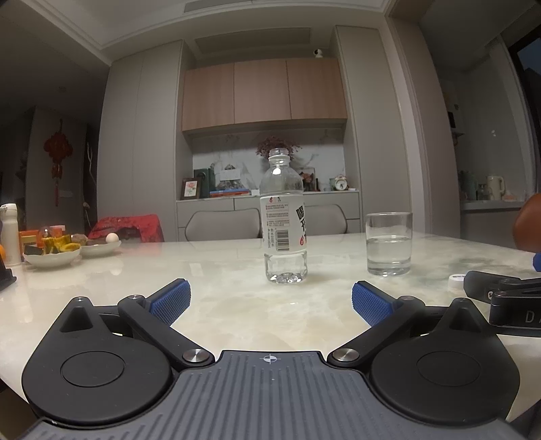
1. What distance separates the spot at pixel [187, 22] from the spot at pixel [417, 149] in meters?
1.92 m
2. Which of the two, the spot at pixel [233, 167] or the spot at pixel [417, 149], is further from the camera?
the spot at pixel [233, 167]
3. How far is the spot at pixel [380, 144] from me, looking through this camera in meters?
1.57 m
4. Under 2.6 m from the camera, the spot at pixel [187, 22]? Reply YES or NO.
YES
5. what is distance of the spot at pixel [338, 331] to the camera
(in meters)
0.18 m
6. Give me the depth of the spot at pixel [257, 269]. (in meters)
0.43 m
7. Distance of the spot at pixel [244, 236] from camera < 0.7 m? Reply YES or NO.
NO
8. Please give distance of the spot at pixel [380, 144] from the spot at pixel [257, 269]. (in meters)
1.51 m
